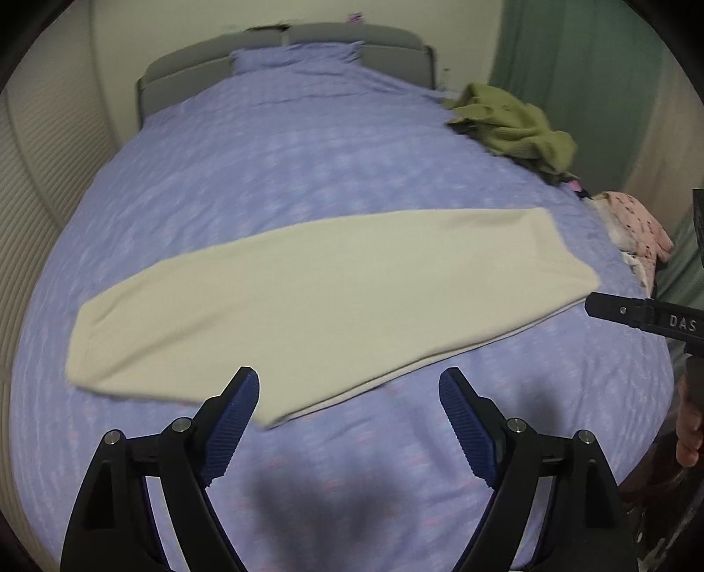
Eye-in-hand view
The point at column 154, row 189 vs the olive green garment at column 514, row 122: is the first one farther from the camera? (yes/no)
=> no
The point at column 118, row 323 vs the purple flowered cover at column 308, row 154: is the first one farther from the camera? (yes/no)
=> no
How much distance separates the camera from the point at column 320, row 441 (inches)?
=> 10.5 in
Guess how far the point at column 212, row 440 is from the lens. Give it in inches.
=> 2.7 in
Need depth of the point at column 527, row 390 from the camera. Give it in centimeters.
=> 29.5 cm
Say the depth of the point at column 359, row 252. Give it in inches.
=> 15.1 in
